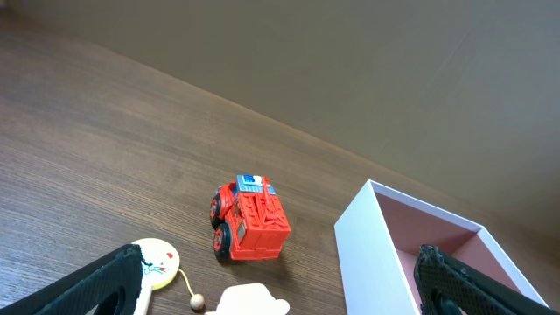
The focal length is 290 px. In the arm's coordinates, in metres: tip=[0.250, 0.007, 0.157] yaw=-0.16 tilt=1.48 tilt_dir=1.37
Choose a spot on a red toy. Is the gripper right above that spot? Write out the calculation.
Red toy: pixel (248, 215)
Where the gripper would land: below the picture
Gap right in the picture ~ 0.014 m
Gap up in the picture ~ 0.131 m
Picture right, in the arm's axes = (cos(yaw), sin(yaw)) = (cos(-0.16), sin(-0.16)) = (0.987, -0.159)
Picture up, in the arm's axes = (-sin(yaw), cos(yaw)) = (0.159, 0.987)
Move = gap right * picture right + gap up * picture up = 0.014 * (0.987, -0.159) + 0.131 * (0.159, 0.987) = (0.035, 0.127) m
Goal = tip + move = (0.250, 0.007) + (0.035, 0.127) = (0.285, 0.134) m
Distance to move = sqrt(0.035**2 + 0.127**2) = 0.132 m
Lined up (within 0.02 m)? 0.132 >= 0.02, so no
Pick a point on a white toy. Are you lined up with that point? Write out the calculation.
White toy: pixel (248, 300)
Where the gripper would land: below the picture
Gap right in the picture ~ 0.030 m
Gap up in the picture ~ 0.066 m
Picture right, in the arm's axes = (cos(yaw), sin(yaw)) = (cos(-0.16), sin(-0.16)) = (0.987, -0.159)
Picture up, in the arm's axes = (-sin(yaw), cos(yaw)) = (0.159, 0.987)
Move = gap right * picture right + gap up * picture up = 0.030 * (0.987, -0.159) + 0.066 * (0.159, 0.987) = (0.040, 0.060) m
Goal = tip + move = (0.250, 0.007) + (0.040, 0.060) = (0.290, 0.067) m
Distance to move = sqrt(0.040**2 + 0.060**2) = 0.072 m
Lined up (within 0.02 m)? 0.072 >= 0.02, so no
